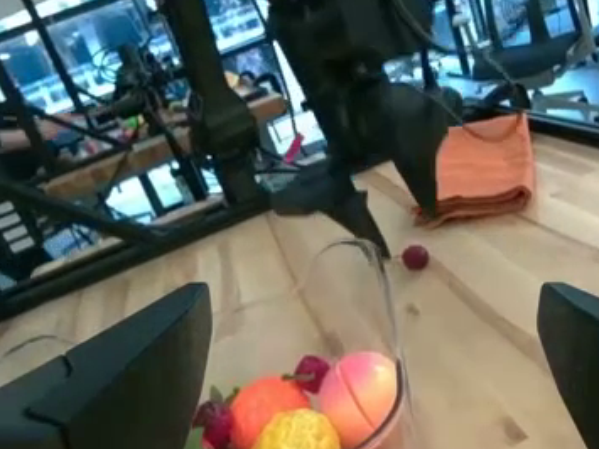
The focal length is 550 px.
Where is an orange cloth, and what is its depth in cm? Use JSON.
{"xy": [485, 152], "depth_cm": 64.9}
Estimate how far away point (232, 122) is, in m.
0.698
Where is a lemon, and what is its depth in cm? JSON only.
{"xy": [297, 443], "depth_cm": 27.1}
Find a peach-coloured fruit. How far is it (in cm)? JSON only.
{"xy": [358, 394], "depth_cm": 29.7}
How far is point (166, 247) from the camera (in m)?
0.744
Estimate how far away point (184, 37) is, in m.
0.631
